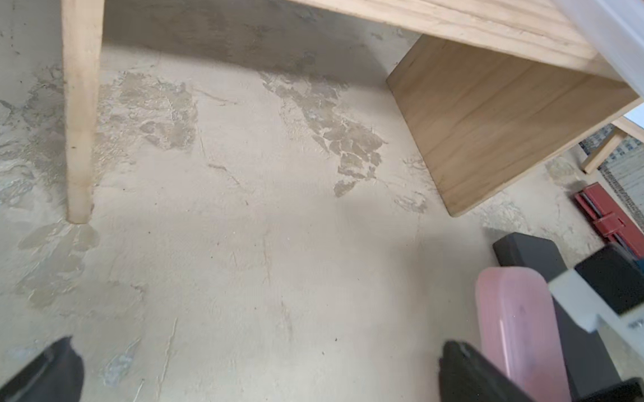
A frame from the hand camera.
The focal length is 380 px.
Question: How much greater is the camera distance to pixel (293, 293) than to pixel (603, 262)?
Answer: 0.044 meters

Question: what is distance of pixel (524, 378) to the camera
Answer: 0.308 meters

Question: I want to know how far pixel (140, 209) is from the camera.
Answer: 0.277 meters

Question: Give the depth of pixel (83, 67) relative to the camera.
Answer: 0.139 meters

Question: How much distance separates the camera from pixel (198, 102)?
Answer: 0.351 meters

Question: depth of pixel (348, 293)
Answer: 0.337 meters

